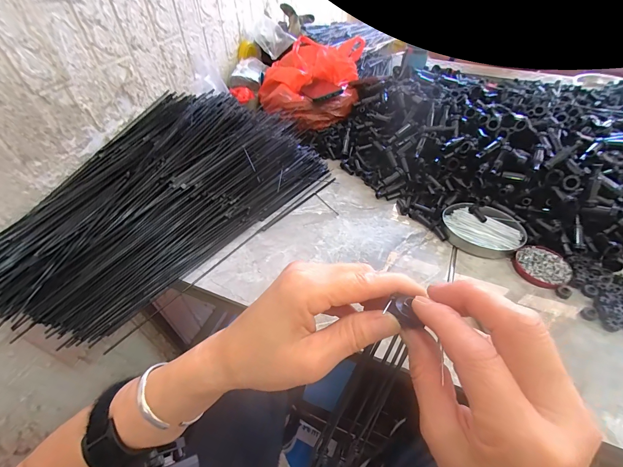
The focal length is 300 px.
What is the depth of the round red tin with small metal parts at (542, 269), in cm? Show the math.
Endpoints: (514, 254), (570, 280)
Real span ≈ 10.2 cm
Apparent span = √((570 - 514)² + (280 - 254)²) = 62 px
Distance from the camera = focal length × real span / apparent span = 300 × 10.2 / 62 = 49.4 cm
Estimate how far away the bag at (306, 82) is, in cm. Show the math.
Endpoints: (258, 92), (357, 92)
Real span ≈ 26.0 cm
Apparent span = 357 - 258 = 99 px
Distance from the camera = focal length × real span / apparent span = 300 × 26.0 / 99 = 78.8 cm
